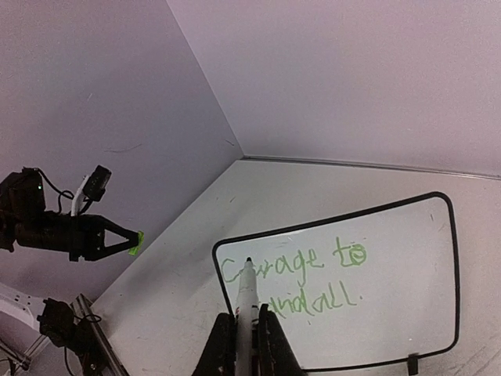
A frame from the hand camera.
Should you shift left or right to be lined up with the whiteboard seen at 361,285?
Right
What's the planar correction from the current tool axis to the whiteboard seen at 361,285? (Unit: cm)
12.9 centimetres right, 12.8 centimetres down
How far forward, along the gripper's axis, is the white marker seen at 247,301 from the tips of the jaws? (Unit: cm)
1.1 centimetres
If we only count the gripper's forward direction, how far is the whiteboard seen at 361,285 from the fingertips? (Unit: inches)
5.2 inches
